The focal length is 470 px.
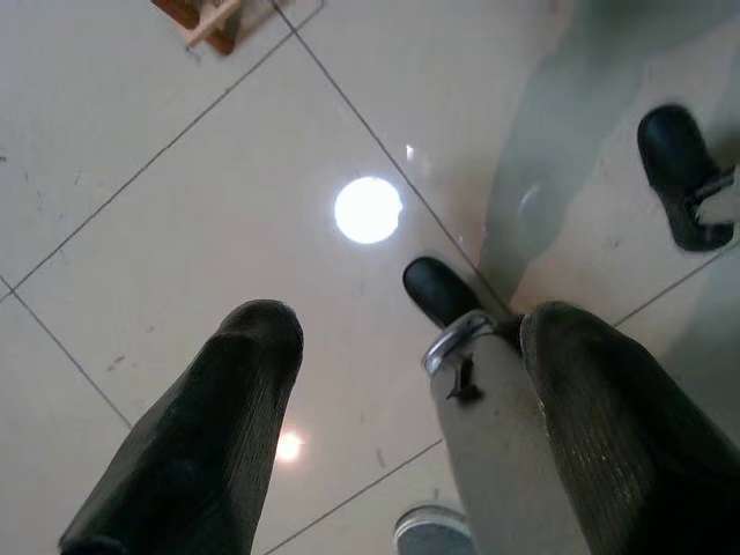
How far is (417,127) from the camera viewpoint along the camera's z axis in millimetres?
632

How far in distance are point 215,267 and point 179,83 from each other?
0.868ft

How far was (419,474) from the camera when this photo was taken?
72.2cm

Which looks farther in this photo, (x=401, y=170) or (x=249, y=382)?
(x=401, y=170)

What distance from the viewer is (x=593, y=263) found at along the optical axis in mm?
644

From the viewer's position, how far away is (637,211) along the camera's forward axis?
0.627 metres

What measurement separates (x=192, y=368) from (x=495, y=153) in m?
0.613

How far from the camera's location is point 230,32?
630 millimetres

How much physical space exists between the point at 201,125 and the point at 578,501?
699 millimetres

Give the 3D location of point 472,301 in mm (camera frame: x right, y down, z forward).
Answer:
(126, 28, 615)

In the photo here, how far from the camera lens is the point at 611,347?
0.249 ft

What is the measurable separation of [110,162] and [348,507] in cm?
64.7

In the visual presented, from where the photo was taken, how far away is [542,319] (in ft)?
0.306

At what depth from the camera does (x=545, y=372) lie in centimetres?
8.9

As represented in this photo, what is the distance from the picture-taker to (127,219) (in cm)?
70.9

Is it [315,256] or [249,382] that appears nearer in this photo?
[249,382]

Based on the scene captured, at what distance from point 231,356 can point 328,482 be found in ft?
2.437

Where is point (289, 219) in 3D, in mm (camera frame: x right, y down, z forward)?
(-124, -87, 677)

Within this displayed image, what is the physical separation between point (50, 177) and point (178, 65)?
0.889 ft

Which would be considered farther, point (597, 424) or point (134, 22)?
point (134, 22)

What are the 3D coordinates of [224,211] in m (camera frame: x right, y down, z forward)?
(-0.221, -0.100, 0.687)
